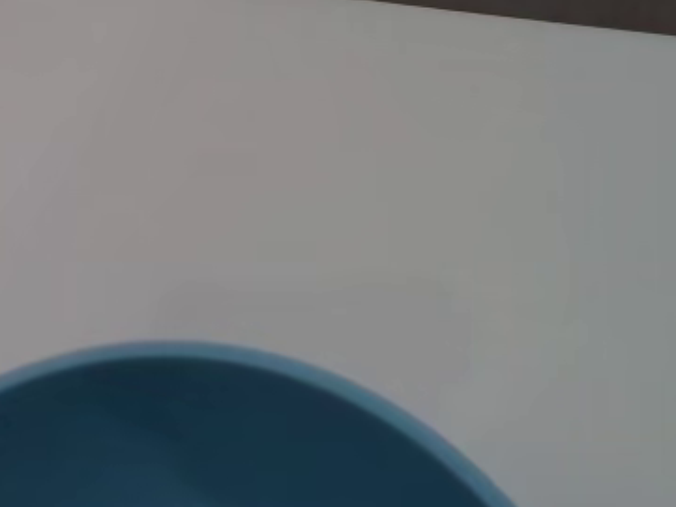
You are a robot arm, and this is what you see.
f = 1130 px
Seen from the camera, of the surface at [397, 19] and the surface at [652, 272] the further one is the surface at [397, 19].
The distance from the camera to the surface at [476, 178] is 42.7 cm.
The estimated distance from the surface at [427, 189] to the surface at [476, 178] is 1.9 cm.
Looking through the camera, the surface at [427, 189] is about 42.5 cm away.
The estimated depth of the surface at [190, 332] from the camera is 39.1 cm.
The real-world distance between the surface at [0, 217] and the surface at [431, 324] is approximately 17.2 cm.
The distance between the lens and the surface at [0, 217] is 43.4 cm.
